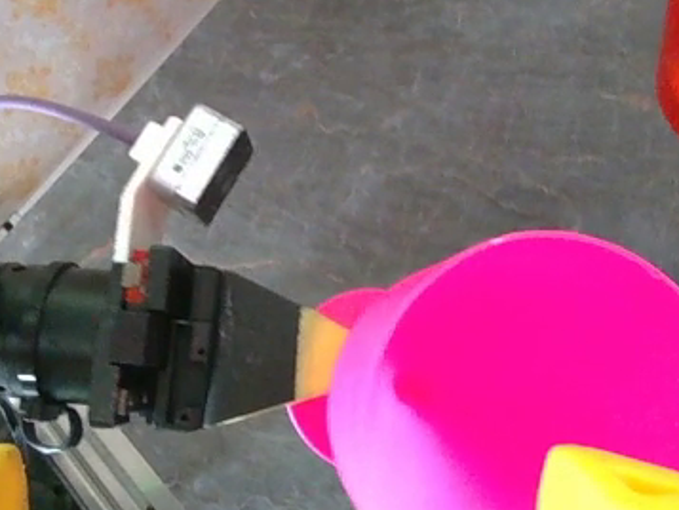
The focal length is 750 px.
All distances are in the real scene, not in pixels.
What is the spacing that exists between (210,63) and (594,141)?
33.6cm

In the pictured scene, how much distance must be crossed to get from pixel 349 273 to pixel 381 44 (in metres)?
0.198

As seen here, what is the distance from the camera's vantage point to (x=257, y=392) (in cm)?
28.3

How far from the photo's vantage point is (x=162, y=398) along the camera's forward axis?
0.286 m

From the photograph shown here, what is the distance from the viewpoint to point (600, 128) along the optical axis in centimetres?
49.6

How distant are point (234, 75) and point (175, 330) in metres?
0.390

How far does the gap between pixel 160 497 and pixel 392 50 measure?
370mm

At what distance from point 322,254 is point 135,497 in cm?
20.6

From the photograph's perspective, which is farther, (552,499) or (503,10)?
(503,10)

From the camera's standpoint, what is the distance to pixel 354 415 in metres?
0.195

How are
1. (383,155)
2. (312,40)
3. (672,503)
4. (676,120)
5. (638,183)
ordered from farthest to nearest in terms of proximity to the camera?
(312,40) > (383,155) > (638,183) > (676,120) > (672,503)

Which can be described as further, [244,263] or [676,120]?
[244,263]

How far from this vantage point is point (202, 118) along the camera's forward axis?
0.971 feet

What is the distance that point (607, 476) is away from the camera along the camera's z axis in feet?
0.277

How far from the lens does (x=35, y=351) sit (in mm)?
284

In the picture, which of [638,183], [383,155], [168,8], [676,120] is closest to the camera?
[676,120]

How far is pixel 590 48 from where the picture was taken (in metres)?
0.524

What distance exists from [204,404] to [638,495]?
22.5 centimetres

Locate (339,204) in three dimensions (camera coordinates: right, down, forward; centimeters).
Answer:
(-0.1, -3.7, 54.0)

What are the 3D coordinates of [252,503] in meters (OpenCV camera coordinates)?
(-0.055, 0.153, 0.469)

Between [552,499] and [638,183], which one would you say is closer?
[552,499]

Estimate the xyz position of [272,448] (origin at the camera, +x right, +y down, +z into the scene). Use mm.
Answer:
(-43, 122, 479)

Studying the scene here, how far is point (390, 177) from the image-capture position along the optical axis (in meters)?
0.534
